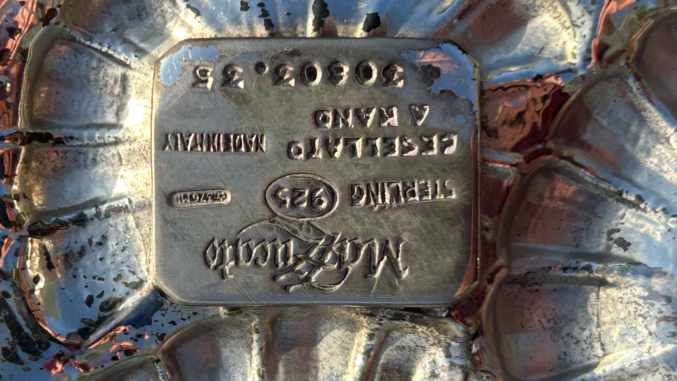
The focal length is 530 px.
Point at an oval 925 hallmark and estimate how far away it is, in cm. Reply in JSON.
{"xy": [302, 197], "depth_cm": 3.3}
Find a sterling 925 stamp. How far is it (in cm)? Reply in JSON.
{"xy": [314, 171], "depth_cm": 3.3}
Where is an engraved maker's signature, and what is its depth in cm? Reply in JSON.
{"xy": [305, 254], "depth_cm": 3.3}
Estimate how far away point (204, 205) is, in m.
0.033
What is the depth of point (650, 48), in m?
0.032
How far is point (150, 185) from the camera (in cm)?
3.4
